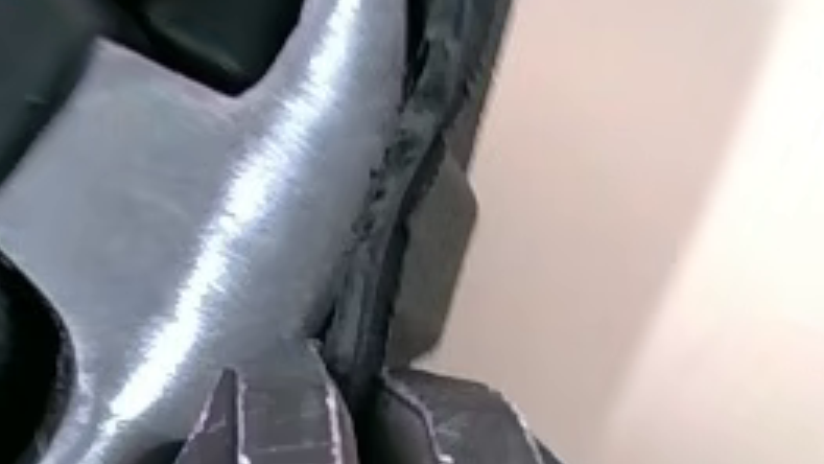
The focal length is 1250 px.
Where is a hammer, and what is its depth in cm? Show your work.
Pixel: (173, 214)
Edges: (44, 132), (327, 313)
Size in the image = sqrt((327 - 44)^2 + (313 - 132)^2) = 336 px
True size ≈ 2.8 cm
Distance = focal length * true size / size in the image = 1250 * 2.8 / 336 = 10.4 cm
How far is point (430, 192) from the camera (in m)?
0.10
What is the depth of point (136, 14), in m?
0.11
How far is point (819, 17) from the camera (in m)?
0.16
